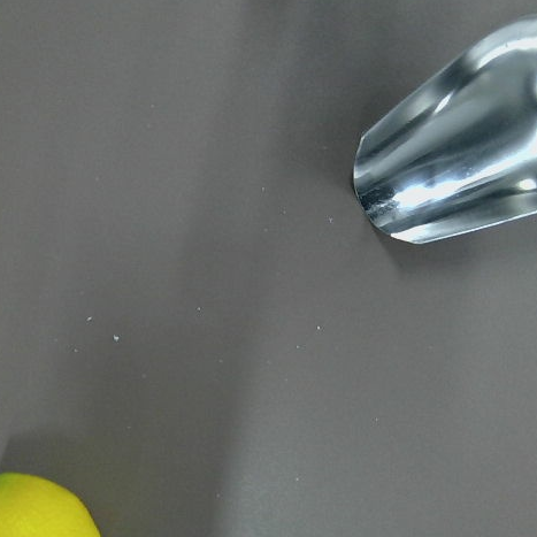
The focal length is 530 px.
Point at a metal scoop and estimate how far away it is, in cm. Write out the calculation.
Location: (514, 131)
Endpoints: (464, 52), (529, 214)
Size in the image = √((529 - 464)² + (214 - 52)²) = 175 px
True size ≈ 9.3 cm
Depth = focal length × true size / size in the image = 530 × 9.3 / 175 = 28.2 cm
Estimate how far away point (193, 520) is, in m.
0.311
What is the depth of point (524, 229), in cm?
31.1
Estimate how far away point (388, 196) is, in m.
0.306
